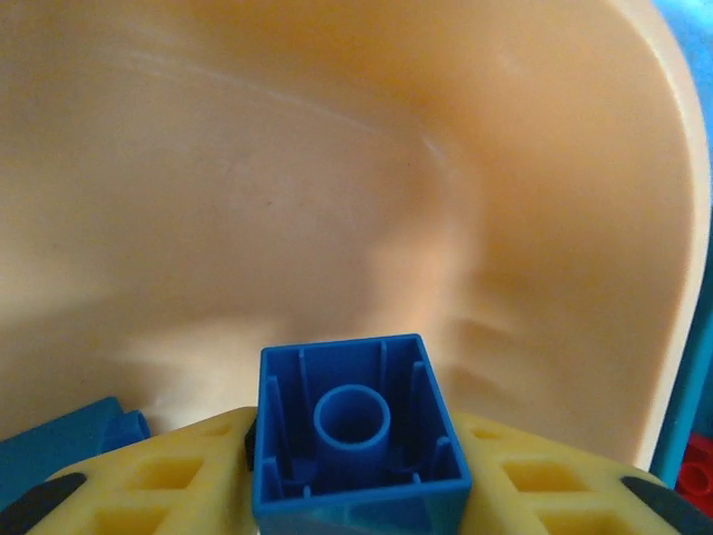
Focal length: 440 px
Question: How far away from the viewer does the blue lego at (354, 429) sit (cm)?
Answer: Around 8.9 cm.

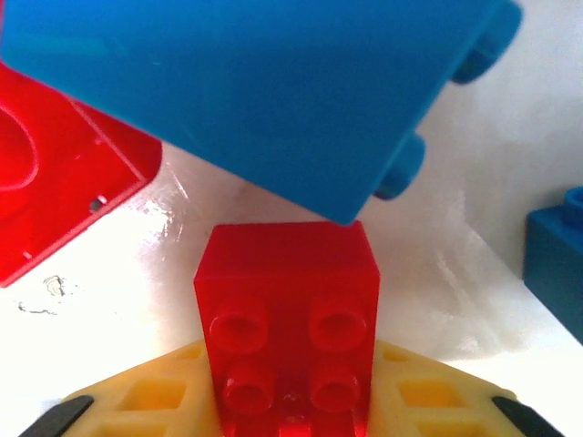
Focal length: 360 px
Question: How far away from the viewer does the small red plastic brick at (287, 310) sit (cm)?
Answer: Around 6.3 cm.

